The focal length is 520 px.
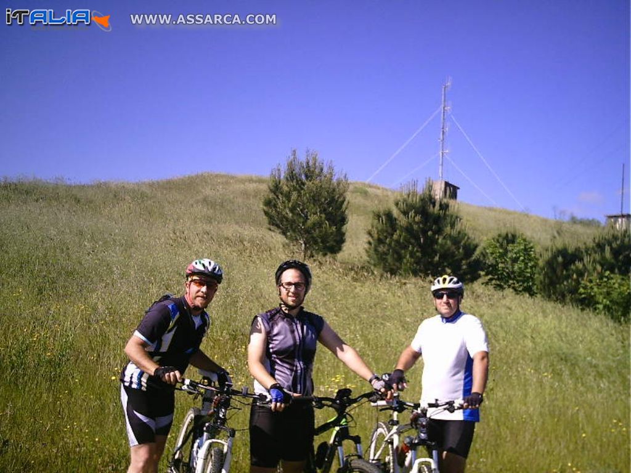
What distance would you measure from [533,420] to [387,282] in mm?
11006

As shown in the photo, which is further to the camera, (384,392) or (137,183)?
(137,183)

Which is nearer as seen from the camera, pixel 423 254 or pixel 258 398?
pixel 258 398

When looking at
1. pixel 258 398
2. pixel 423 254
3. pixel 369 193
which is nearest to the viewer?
pixel 258 398

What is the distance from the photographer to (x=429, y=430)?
3.85 metres

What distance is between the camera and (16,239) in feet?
42.1

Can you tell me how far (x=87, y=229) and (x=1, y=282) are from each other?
684 cm

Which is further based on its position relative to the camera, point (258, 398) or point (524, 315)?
point (524, 315)

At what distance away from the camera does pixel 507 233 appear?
21016mm

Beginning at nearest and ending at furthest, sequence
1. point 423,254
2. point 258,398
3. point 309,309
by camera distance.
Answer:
point 258,398 < point 309,309 < point 423,254

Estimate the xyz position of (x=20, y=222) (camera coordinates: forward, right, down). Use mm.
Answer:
(14625, -8265, -389)

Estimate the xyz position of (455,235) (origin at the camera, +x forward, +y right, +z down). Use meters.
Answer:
(20.14, 5.41, -0.04)

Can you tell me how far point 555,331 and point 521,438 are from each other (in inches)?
237

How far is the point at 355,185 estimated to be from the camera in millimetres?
61500

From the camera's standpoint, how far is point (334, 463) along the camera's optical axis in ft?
16.8

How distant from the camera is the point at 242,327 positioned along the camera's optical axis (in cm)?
983

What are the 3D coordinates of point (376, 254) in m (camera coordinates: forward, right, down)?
(21.28, 2.48, 0.74)

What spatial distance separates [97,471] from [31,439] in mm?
865

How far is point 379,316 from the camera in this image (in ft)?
39.8

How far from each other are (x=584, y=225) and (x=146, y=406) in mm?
23137

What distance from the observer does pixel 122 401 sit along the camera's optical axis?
3570 millimetres

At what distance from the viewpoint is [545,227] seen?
49500 millimetres

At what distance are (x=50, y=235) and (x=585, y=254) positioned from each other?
16334mm
